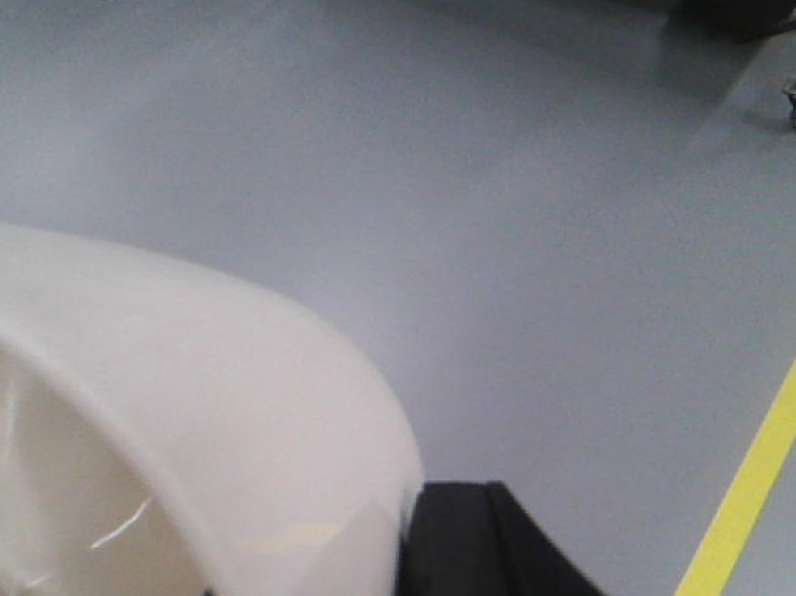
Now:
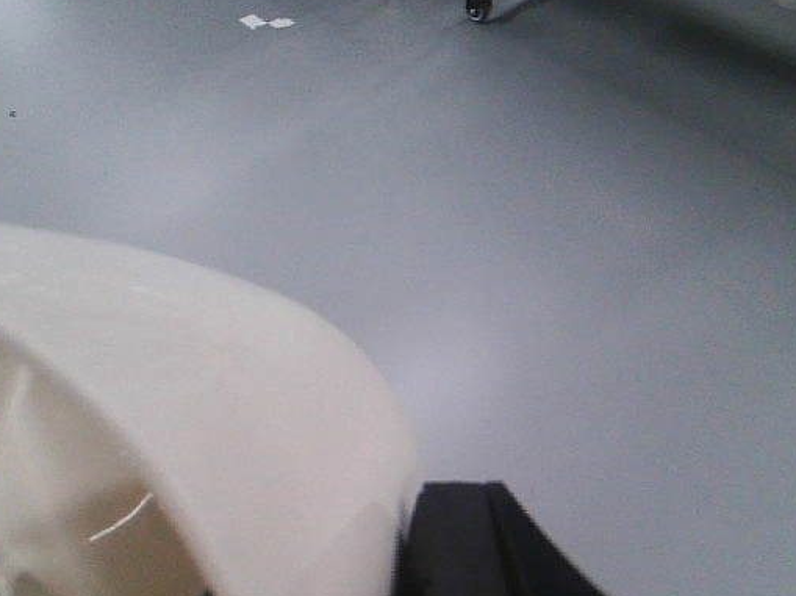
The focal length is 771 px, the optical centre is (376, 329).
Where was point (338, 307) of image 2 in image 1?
[232, 220]
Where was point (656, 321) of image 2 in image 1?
[504, 194]
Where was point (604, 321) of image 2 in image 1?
[462, 200]
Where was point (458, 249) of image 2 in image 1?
[331, 160]
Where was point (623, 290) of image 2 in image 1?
[474, 174]
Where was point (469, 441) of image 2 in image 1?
[362, 307]
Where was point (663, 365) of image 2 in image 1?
[514, 226]
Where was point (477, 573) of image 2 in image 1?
on the gripper
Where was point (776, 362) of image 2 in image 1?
[602, 211]
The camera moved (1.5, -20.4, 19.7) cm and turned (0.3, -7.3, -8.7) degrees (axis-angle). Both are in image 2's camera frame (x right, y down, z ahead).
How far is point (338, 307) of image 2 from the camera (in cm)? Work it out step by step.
Same point in image 1: (232, 220)
Lens distortion: small
Without the rotation = (232, 220) rotated by (-0.3, 7.3, 8.7) degrees = (349, 213)
Shift in y = 213 - 307 = -94 px
Pixels from centre = 213 - 329 = -116 px
Depth = (focal length * move down - pixels from centre * move ahead) / shift = (771 * (-20.4) - (-116) * 19.7) / (-94) = (-15728.4 - (-2285.2)) / (-94) = -13443.2 / (-94) = 143.0 cm
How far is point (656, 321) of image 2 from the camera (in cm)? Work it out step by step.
Same point in image 1: (504, 194)
Lens distortion: small
Without the rotation = (504, 194) rotated by (-0.3, 7.3, 8.7) degrees = (627, 223)
Shift in y = 223 - 321 = -98 px
Pixels from centre = 223 - 329 = -106 px
Depth = (focal length * move down - pixels from centre * move ahead) / shift = (771 * (-20.4) - (-106) * 19.7) / (-98) = (-15728.4 - (-2088.2)) / (-98) = -13640.2 / (-98) = 139.2 cm
